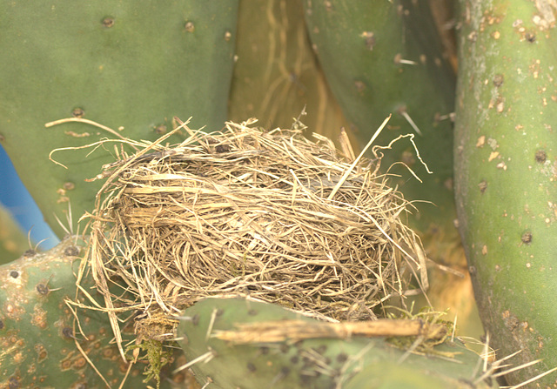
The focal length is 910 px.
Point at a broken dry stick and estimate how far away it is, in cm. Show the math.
Pixel: (327, 331)
Edges: (211, 336), (446, 327)
Apparent size = sqrt((446 - 211)^2 + (336 - 327)^2) = 235 px
Real size: about 8.8 cm
Depth = focal length * real size / apparent size = 910 * 8.8 / 235 = 34.1 cm
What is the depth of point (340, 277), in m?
0.421
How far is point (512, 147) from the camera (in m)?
0.474
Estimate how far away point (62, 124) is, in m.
0.489
